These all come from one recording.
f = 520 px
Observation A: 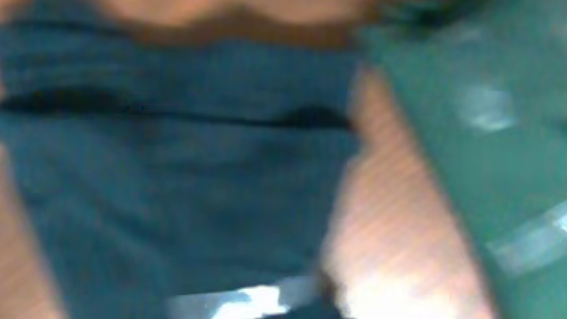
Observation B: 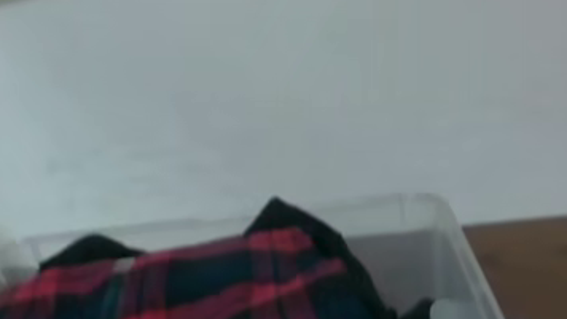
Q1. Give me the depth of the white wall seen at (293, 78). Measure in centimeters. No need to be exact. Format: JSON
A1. {"estimate_cm": 58}

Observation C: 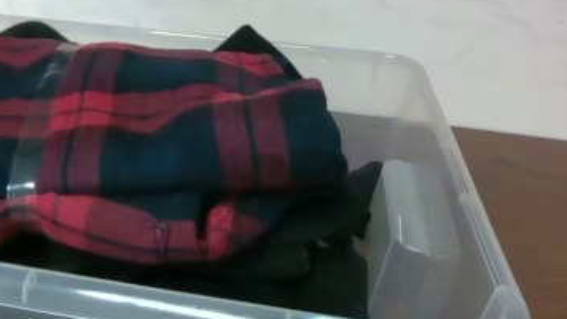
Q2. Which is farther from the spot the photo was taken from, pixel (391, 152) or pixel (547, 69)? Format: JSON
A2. {"estimate": "pixel (547, 69)"}

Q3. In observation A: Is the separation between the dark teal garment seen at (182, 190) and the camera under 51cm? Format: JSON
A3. {"estimate": true}

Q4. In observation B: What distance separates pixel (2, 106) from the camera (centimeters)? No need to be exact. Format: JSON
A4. {"estimate_cm": 64}

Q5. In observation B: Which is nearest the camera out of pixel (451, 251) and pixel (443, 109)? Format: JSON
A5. {"estimate": "pixel (451, 251)"}

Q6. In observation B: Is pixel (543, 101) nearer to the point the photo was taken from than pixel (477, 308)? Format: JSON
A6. {"estimate": false}

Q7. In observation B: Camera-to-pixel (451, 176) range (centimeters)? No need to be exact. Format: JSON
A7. {"estimate_cm": 60}

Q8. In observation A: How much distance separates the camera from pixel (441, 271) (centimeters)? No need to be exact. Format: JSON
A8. {"estimate_cm": 23}

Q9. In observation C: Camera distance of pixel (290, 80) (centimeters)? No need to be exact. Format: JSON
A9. {"estimate_cm": 29}

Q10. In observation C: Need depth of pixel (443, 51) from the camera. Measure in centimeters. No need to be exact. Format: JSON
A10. {"estimate_cm": 57}

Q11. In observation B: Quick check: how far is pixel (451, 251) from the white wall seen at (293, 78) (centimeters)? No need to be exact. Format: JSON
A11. {"estimate_cm": 31}

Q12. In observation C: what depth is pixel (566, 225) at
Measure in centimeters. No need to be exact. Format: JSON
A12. {"estimate_cm": 45}

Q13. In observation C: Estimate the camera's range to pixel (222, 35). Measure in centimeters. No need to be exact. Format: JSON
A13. {"estimate_cm": 59}

